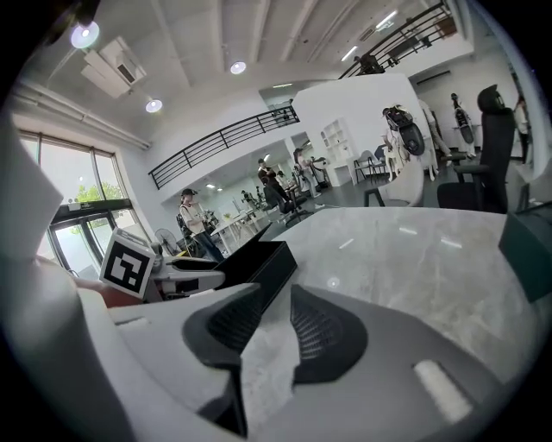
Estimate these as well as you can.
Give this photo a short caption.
Gripper over a marble-patterned table
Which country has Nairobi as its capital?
Kenya
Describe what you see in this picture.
A fisheye view past a gripper's fingers shows a pale marbled tabletop with dark boxes on it, in a bright, high-ceilinged room with people, chairs and a black-railed balcony.
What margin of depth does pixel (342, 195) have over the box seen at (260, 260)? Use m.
Just about 2.50 m.
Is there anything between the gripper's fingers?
No, they're open and empty
